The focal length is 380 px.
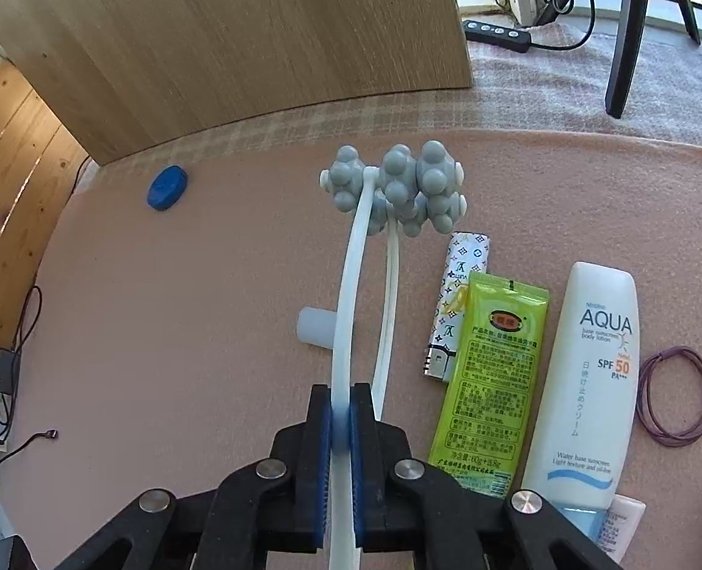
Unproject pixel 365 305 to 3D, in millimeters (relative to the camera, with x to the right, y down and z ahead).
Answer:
(9, 12, 220)

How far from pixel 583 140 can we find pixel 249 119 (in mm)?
304

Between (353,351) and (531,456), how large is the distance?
0.370ft

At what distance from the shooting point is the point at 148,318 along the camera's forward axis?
293mm

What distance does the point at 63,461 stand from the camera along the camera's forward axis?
0.909ft

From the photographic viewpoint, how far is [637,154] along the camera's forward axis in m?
0.185

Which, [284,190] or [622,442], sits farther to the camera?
[284,190]

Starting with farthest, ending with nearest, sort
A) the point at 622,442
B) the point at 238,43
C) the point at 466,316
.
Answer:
the point at 238,43, the point at 466,316, the point at 622,442

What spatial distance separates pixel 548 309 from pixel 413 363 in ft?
0.256

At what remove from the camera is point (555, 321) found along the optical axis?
174 mm

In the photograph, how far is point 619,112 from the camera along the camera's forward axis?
0.199m

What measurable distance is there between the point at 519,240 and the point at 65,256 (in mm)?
551

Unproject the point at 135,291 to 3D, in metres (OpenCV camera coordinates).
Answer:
(-0.203, 0.005, 0.316)

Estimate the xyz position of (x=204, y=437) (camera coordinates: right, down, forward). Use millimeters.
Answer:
(-99, 103, 226)

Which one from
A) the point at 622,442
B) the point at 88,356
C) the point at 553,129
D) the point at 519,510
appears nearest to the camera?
the point at 519,510

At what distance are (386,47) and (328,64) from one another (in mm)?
54

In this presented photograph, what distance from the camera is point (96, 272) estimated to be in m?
0.363

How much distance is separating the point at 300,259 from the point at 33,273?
529 millimetres

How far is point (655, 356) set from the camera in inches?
5.61

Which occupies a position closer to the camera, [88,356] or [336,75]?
[336,75]

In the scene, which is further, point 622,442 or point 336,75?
point 336,75

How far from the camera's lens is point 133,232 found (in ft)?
1.172

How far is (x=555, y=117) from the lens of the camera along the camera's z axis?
0.220 meters
